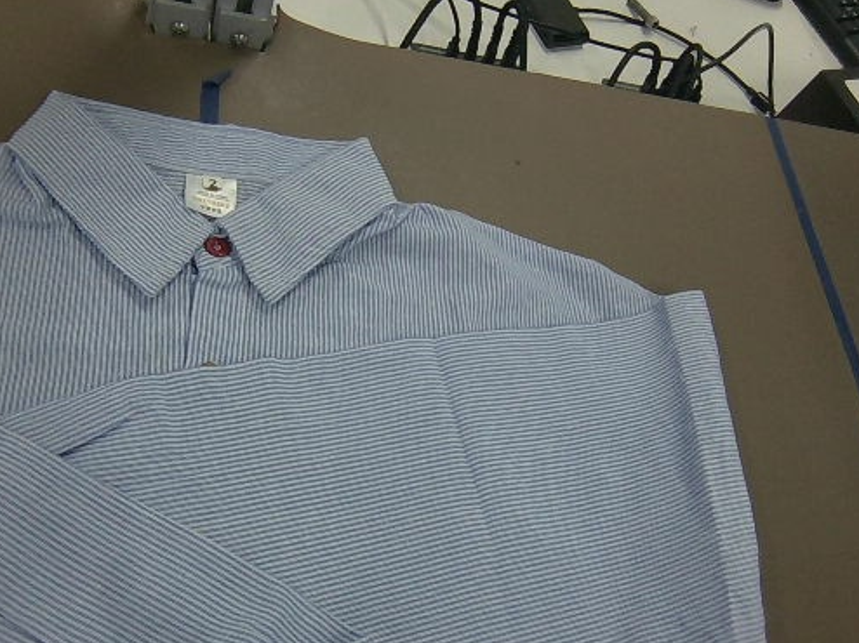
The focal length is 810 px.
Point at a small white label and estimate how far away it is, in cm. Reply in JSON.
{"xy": [207, 190], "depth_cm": 41.5}
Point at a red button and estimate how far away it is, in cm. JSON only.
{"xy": [218, 245], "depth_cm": 40.2}
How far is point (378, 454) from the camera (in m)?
0.378
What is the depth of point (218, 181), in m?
0.420
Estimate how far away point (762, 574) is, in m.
0.410
